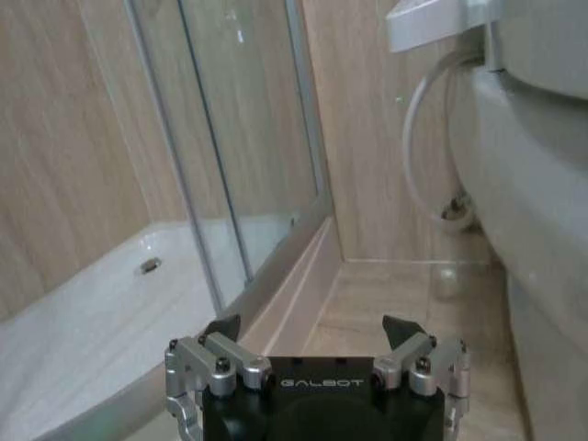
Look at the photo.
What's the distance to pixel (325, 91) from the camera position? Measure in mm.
About 764 mm from the camera.
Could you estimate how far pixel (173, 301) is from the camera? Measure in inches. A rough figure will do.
About 31 in from the camera.
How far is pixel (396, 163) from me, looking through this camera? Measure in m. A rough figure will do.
I'd estimate 0.73 m.
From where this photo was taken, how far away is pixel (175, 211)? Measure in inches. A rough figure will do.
That's 45 in.
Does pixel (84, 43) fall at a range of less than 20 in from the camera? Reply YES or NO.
NO
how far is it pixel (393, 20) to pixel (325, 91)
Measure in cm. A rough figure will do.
Best guess: 50 cm.
